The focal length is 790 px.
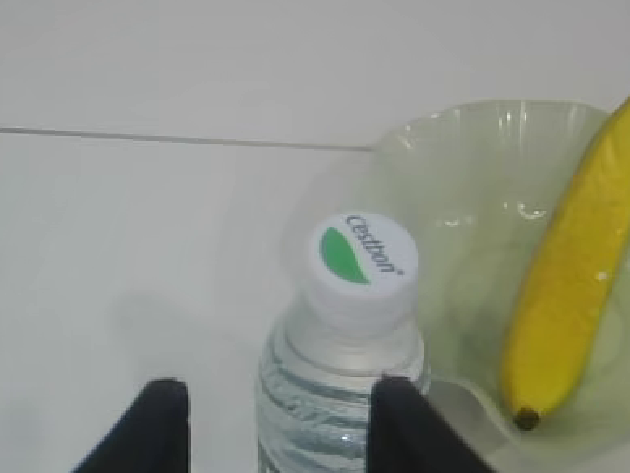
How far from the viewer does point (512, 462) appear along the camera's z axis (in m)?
0.375

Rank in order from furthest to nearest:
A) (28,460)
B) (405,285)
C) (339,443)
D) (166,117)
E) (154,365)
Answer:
(166,117) → (154,365) → (28,460) → (339,443) → (405,285)

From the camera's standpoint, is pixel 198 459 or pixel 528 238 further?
pixel 528 238

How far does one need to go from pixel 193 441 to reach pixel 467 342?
148 mm

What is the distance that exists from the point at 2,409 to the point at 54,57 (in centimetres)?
27.9

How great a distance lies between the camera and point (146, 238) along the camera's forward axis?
0.450 m

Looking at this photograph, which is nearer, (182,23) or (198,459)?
(198,459)

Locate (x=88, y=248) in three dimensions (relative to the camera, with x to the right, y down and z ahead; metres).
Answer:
(-0.128, 0.007, 0.443)

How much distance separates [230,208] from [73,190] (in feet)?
0.315

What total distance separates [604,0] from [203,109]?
1.091ft

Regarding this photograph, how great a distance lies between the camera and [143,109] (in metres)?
0.525

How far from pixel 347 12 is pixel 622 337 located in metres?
0.322

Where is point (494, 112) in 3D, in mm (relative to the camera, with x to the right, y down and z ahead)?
(101, -70, 458)

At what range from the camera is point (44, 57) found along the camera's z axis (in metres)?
0.555

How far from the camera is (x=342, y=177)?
1.621ft

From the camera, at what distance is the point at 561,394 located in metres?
0.360

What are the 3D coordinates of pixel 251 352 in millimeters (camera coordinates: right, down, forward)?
(-32, 59, 405)

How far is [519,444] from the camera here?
0.335m

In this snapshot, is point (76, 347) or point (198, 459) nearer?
point (198, 459)

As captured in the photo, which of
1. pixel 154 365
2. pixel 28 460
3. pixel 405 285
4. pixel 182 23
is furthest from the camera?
pixel 182 23

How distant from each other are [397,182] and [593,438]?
160mm

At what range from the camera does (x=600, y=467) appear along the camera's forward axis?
377 millimetres

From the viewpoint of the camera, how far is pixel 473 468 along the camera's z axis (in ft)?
0.304
